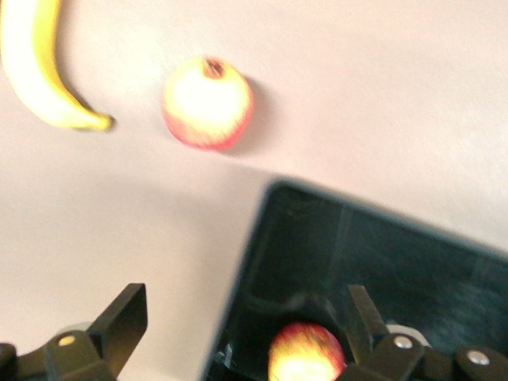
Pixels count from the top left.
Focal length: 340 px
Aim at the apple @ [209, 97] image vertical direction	up
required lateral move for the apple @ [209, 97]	left
